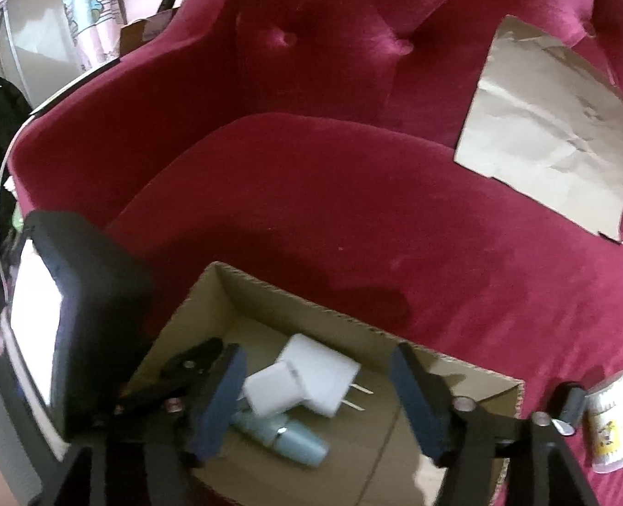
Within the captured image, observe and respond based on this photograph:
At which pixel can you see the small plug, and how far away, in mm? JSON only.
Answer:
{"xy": [270, 390], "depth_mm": 142}

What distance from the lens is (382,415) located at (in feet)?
0.566

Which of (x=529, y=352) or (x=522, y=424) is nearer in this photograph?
(x=522, y=424)

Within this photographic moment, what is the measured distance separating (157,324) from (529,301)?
35.5 centimetres

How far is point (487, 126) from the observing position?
299 mm

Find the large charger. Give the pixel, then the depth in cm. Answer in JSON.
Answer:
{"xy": [325, 374], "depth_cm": 16.9}

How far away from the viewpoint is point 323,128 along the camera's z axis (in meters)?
0.403

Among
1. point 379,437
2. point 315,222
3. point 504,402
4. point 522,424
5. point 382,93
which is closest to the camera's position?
point 522,424

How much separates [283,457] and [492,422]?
0.155 metres

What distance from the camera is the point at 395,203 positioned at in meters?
0.294

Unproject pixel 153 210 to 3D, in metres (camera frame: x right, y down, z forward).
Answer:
(-0.204, -0.058, 0.324)

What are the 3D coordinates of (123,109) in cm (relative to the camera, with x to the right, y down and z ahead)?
(-25.9, -20.3, 28.9)

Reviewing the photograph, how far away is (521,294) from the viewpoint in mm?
216

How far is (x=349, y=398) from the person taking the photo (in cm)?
18.2

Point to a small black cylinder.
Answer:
(572, 407)

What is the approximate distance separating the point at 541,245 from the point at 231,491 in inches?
14.37

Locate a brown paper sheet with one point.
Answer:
(555, 126)

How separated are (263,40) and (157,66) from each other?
0.188 meters

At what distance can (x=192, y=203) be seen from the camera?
1.056ft

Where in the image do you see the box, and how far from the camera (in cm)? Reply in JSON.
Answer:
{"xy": [399, 446], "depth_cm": 15.7}

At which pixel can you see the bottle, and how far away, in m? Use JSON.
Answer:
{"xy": [289, 438], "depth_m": 0.148}

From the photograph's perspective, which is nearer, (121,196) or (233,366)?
(233,366)

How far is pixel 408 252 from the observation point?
25.5 cm
